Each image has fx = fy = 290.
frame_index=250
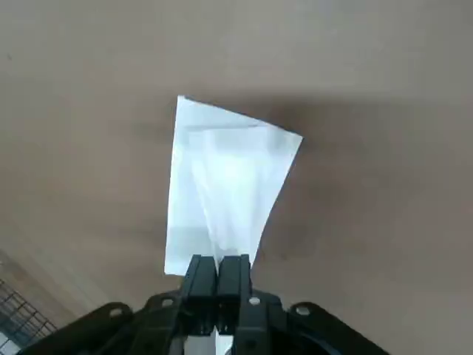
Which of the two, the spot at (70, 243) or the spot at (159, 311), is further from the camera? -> The spot at (70, 243) is the farther one.
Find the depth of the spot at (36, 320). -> Looks like 0.285 metres.
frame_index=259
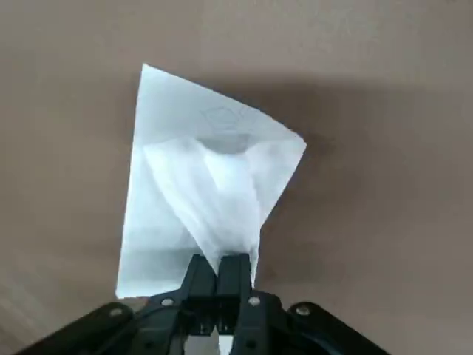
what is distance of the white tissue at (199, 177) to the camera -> Roughly 0.148 metres from the viewpoint.
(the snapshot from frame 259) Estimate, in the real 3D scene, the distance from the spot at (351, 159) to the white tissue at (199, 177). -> roughly 0.076 metres
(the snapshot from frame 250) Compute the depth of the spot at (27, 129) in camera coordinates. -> It's 0.210 metres away.
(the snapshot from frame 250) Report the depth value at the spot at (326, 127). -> Looks like 0.175 metres.
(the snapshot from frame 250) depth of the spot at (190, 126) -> Somewhere near 0.184 metres.
